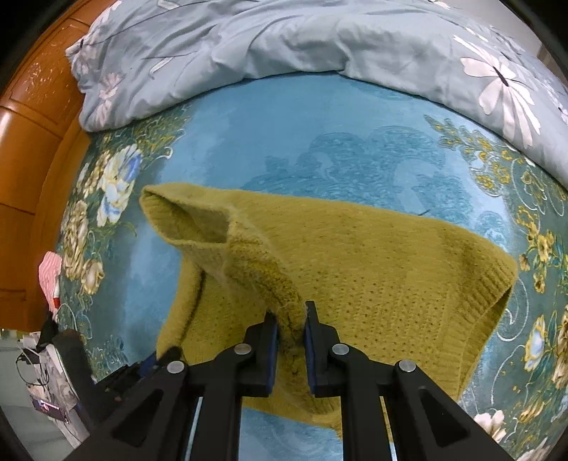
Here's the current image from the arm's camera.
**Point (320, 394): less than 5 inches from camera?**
Yes

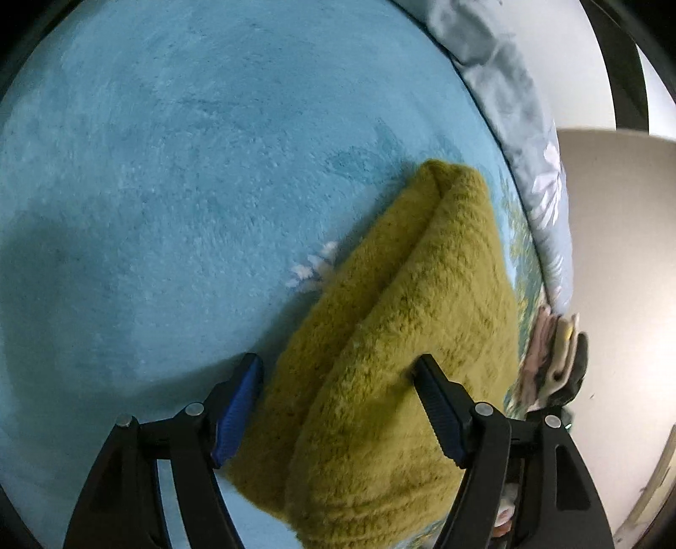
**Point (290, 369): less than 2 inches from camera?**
No

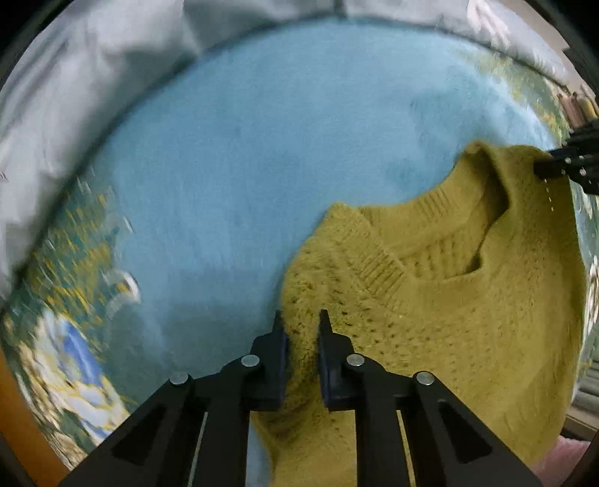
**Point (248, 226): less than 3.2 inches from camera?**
No

